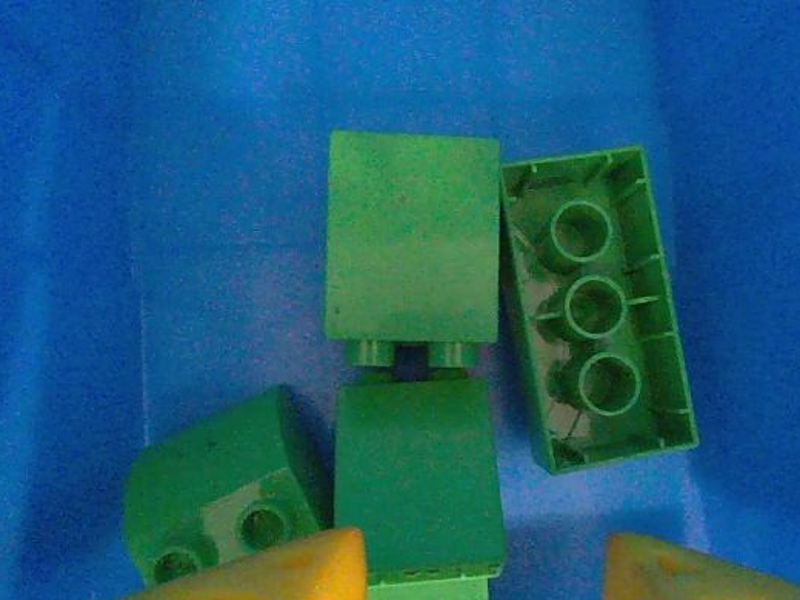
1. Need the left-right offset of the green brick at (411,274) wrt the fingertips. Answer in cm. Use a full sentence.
For the fingers to line up with the green brick at (411,274), the hand should shift 1.3cm to the left.
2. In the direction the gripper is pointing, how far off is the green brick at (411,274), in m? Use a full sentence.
The axial distance from the jaws to the green brick at (411,274) is 0.034m.
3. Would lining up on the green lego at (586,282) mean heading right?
Yes.
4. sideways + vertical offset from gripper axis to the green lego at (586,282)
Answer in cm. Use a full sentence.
The in-plane displacement from the gripper axis to the green lego at (586,282) amounts to 2.0cm to the right and 2.9cm up.
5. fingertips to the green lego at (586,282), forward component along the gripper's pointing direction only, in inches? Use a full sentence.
Along the gripper's pointing direction, the green lego at (586,282) lies ahead of the fingertips by 1.8in.
